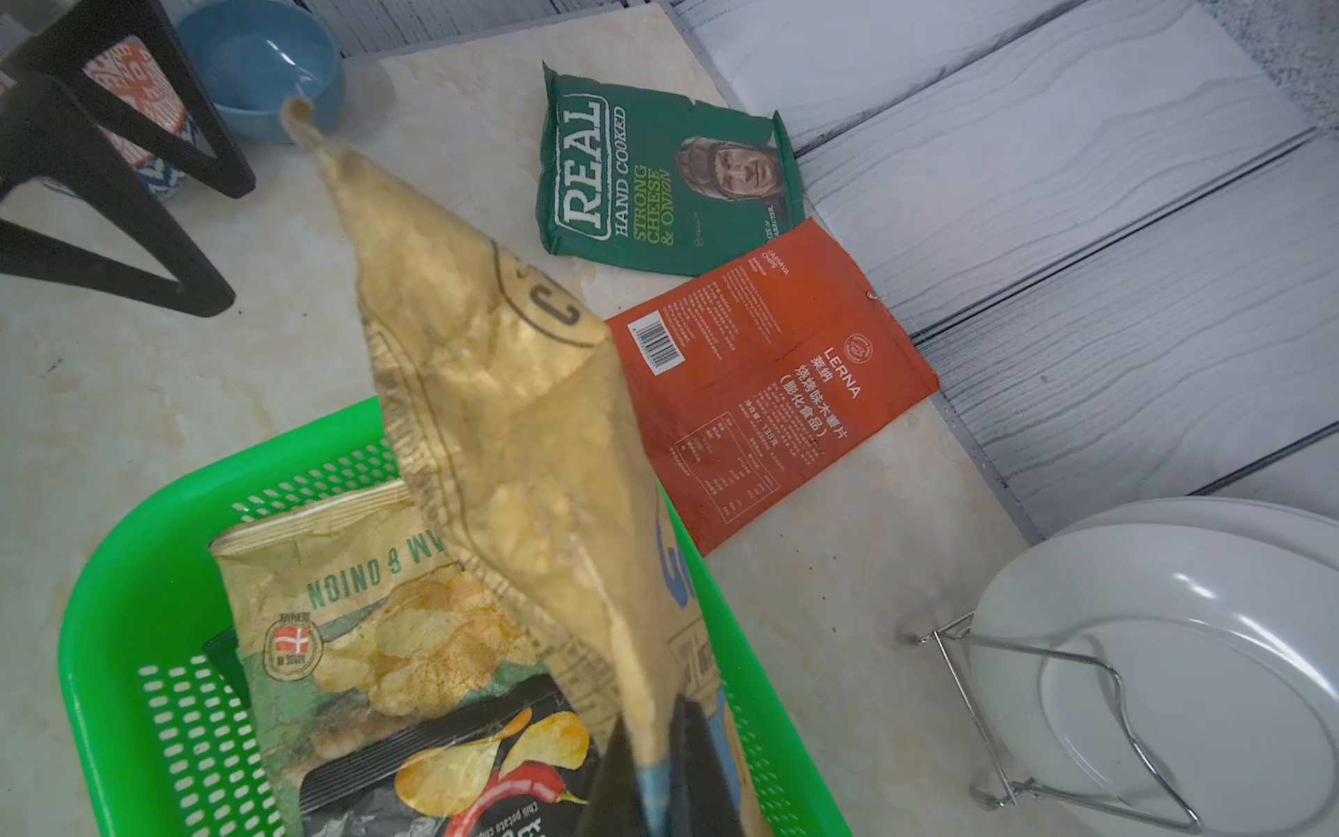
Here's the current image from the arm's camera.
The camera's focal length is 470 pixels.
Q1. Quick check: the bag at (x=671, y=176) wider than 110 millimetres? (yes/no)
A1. yes

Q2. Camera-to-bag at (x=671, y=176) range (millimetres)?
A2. about 442 millimetres

